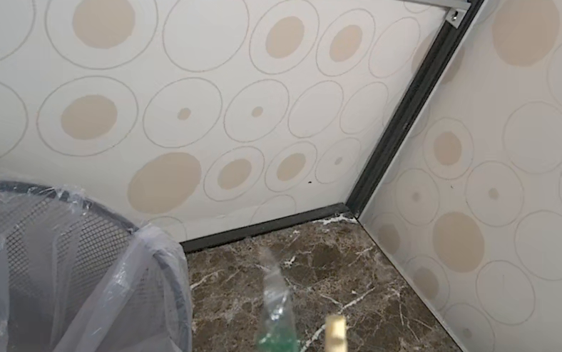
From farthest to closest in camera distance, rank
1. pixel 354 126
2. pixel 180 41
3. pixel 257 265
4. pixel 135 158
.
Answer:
pixel 354 126 → pixel 257 265 → pixel 135 158 → pixel 180 41

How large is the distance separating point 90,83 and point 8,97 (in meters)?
0.074

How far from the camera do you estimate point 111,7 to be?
48.3 cm

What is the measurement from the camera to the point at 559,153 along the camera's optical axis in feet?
2.235

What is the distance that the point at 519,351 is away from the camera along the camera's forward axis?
30.31 inches

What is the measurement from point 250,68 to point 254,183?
0.721ft

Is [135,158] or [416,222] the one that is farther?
[416,222]

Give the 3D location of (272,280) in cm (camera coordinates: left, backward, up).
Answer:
(0.9, -75.0, -15.2)

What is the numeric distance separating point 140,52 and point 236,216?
0.353 meters

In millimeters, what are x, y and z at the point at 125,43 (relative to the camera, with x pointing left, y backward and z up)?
(158, -517, 128)

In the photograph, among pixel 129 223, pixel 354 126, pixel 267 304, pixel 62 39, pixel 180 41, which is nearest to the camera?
pixel 129 223

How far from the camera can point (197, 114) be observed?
631 millimetres

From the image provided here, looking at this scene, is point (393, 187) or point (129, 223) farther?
point (393, 187)

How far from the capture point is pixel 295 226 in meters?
0.860

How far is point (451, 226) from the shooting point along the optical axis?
33.33 inches

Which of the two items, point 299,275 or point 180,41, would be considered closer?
point 180,41

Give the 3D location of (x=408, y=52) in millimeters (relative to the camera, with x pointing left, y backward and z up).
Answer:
(-216, -785, 193)

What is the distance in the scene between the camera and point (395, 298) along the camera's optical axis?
0.812 meters

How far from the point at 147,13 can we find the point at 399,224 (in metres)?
0.626

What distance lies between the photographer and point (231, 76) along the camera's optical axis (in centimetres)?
62.0

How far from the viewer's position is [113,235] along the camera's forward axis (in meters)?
0.384

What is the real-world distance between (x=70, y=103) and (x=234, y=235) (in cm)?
35.5

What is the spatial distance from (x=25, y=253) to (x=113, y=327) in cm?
8.7
